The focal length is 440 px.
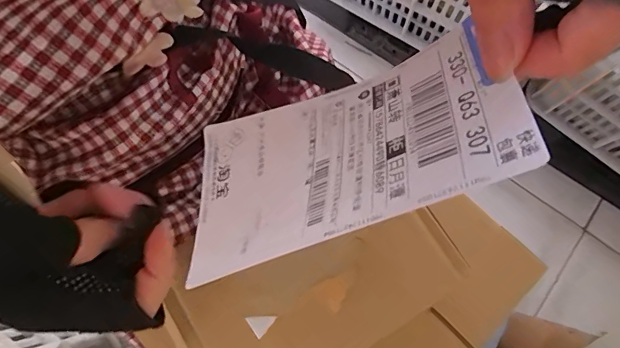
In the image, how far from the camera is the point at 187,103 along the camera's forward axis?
331mm

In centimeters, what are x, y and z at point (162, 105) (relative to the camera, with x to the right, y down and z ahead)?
(-11.0, -5.1, 33.0)

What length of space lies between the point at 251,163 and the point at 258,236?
39mm

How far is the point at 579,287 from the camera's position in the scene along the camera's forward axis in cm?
79.8

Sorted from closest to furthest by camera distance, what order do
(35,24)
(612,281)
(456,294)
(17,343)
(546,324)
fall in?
(35,24) < (456,294) < (17,343) < (546,324) < (612,281)

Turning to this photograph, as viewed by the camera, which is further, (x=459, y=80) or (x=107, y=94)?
(x=107, y=94)

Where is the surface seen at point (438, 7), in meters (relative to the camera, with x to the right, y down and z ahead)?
(0.205, -0.264, 0.676)

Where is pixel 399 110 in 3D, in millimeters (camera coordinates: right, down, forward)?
(32, -23, 154)

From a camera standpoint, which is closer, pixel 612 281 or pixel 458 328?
pixel 458 328

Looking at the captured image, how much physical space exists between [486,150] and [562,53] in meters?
0.033

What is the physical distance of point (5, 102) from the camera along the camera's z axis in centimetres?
23.3

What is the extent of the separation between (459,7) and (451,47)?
0.544 meters

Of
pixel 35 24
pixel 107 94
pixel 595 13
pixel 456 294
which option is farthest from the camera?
pixel 456 294

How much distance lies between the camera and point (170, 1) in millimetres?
264

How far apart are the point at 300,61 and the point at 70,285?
24.0 cm

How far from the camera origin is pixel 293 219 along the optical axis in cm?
15.2

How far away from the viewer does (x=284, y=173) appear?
173 millimetres

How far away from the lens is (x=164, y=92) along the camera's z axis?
1.090 ft

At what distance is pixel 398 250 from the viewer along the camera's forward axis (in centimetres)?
26.8

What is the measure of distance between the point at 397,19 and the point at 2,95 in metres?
0.645

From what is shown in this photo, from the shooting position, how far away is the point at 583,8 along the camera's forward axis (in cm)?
10.7

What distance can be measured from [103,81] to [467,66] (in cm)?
25.9

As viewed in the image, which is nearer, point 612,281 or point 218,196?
point 218,196
